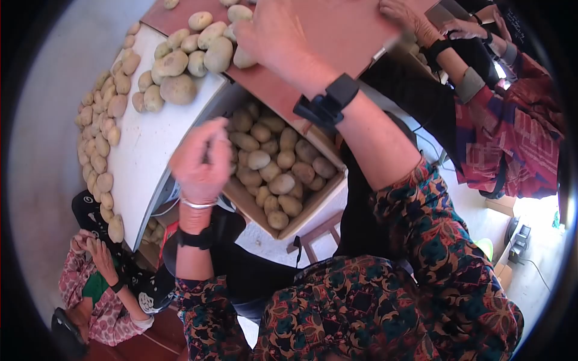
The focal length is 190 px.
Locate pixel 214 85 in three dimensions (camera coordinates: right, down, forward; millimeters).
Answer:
(-148, -193, 307)

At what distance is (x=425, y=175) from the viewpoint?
0.554ft

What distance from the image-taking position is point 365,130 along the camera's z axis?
6.67 inches

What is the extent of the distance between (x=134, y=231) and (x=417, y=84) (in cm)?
94.1

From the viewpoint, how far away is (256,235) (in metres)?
0.781

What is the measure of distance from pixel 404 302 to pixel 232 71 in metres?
0.439

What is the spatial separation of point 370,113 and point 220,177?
0.190 metres

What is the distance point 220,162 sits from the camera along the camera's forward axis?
0.723ft

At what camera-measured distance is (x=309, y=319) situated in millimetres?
188

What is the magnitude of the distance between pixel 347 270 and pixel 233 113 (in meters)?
0.502

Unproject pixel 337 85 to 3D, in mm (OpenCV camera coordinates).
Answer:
(45, -90, 150)

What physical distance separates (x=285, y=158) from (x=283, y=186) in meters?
0.086

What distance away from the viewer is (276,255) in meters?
0.783

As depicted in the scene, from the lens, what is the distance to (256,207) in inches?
22.02

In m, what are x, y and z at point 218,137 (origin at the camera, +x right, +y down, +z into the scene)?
(-0.087, -0.055, 0.211)

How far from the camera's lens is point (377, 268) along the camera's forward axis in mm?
224

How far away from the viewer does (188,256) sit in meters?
0.238

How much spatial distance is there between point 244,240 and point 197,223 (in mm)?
575
